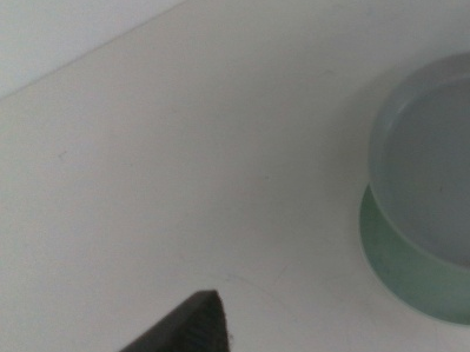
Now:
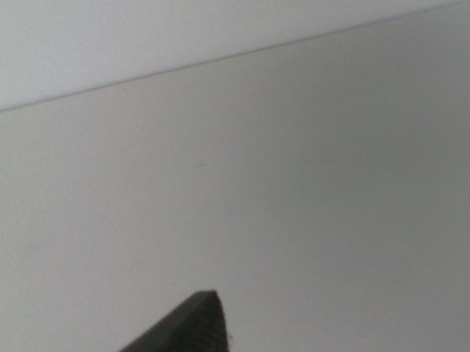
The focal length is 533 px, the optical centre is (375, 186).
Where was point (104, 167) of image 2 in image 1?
out of view
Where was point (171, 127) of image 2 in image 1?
[22, 135]
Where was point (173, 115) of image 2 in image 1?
[22, 125]
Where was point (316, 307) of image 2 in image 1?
[198, 228]
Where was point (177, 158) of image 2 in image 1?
[35, 157]
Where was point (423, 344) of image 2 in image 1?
[299, 223]
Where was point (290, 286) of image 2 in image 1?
[170, 220]
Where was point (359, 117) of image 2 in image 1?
[197, 76]
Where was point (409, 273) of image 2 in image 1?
[273, 177]
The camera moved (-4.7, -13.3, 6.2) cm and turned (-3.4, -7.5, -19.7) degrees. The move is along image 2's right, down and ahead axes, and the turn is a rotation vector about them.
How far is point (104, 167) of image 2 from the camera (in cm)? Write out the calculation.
Match in image 1: out of view, so can't triangulate
Depth ~ 48.8 cm
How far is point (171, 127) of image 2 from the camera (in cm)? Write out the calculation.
Match in image 1: (22, 135)
Lens distortion: small
Corrected for the turn = (22, 135) rotated by (3.4, 7.5, 19.7) degrees = (150, 10)
Parallax in y = 10 - 127 = -117 px
Pixels from centre = 10 - 186 = -176 px
Depth = (focal length * move down - pixels from centre * move ahead) / parallax = (533 * (-13.3) - (-176) * 6.2) / (-117) = (-7088.9 - (-1091.2)) / (-117) = -5997.7 / (-117) = 51.3 cm
